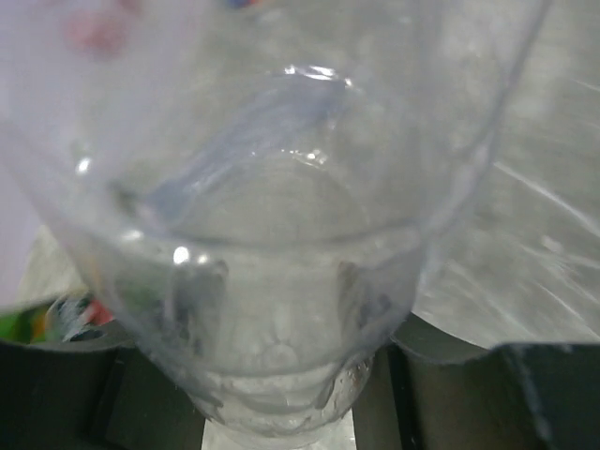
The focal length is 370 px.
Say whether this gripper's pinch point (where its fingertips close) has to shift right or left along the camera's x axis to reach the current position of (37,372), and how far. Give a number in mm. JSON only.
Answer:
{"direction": "left", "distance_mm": 28}

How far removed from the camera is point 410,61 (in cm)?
30.8

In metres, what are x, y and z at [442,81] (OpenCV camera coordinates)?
(0.117, -0.118, 0.295)

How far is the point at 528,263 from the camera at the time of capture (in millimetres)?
254

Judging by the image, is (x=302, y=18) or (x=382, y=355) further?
(x=302, y=18)

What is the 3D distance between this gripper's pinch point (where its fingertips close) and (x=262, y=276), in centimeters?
18.8

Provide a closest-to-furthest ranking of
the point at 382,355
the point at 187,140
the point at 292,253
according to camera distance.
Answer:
1. the point at 382,355
2. the point at 292,253
3. the point at 187,140

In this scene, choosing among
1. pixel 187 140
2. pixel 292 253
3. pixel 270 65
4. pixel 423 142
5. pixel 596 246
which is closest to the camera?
pixel 596 246

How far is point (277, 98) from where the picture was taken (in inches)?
14.08

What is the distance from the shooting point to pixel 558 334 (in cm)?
24.2

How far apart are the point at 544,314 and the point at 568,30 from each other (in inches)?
7.96

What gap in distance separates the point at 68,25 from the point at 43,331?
1.378ft

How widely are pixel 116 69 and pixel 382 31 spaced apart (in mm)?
331

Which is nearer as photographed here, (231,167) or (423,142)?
(423,142)

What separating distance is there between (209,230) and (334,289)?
0.139m

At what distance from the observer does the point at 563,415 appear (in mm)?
30

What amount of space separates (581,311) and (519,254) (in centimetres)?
5.0

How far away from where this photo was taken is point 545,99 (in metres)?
0.261

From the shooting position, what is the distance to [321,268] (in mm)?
311

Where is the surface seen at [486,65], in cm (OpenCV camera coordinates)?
(14.5, -12.6, 28.2)

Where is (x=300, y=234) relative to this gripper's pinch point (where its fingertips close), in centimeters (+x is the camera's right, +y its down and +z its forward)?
(0.7, -1.1, 17.3)

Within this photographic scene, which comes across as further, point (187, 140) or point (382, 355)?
point (187, 140)

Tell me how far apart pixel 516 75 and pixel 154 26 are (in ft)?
1.330

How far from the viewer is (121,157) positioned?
42.5cm

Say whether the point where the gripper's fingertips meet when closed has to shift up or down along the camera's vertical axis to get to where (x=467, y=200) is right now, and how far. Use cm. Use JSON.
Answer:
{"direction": "up", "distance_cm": 3.8}

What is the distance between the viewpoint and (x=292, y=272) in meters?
0.321

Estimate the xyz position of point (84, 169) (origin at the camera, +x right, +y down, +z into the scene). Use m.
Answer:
(-0.259, -0.070, 0.440)
